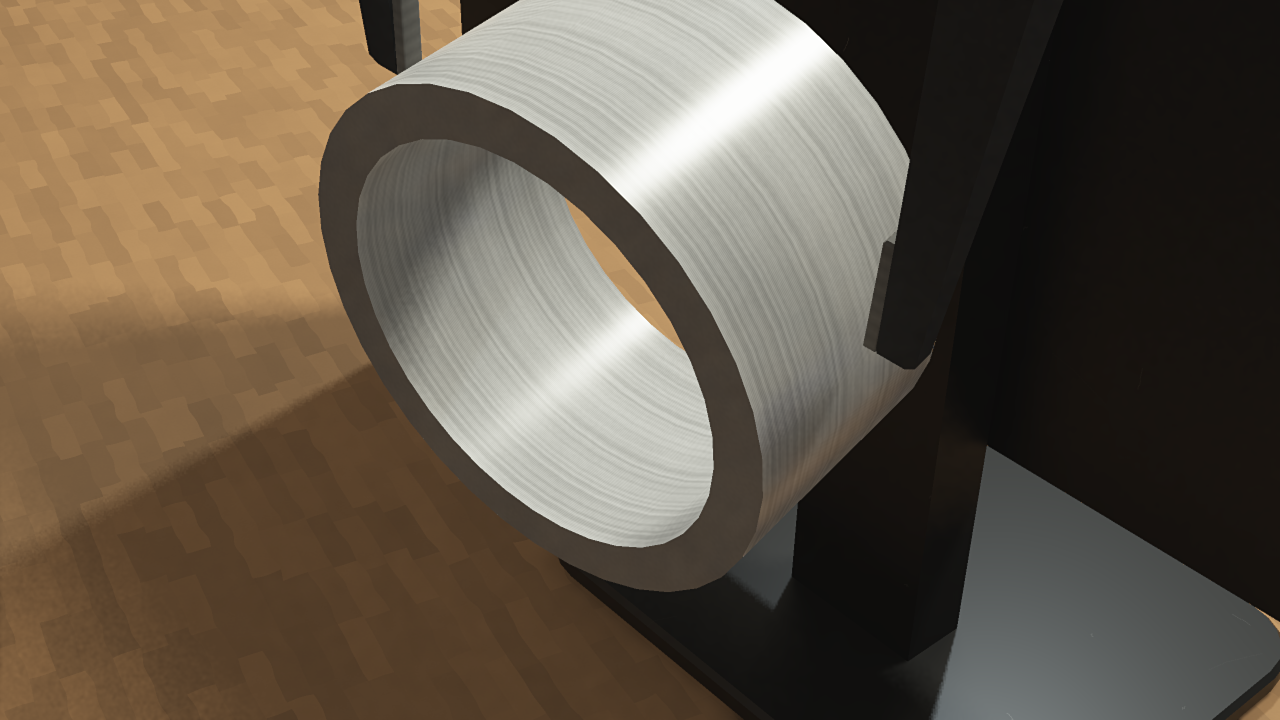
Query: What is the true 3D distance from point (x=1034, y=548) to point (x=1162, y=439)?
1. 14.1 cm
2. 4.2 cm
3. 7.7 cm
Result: 1
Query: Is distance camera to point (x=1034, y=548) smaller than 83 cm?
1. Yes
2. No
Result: 1
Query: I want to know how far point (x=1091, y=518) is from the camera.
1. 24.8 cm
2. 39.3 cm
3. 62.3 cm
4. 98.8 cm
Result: 3
